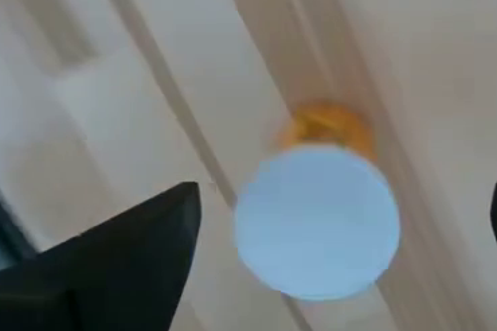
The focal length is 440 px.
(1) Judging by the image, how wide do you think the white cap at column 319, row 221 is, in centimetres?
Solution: Somewhere near 4 cm.
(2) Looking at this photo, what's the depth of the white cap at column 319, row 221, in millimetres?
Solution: Around 121 mm.
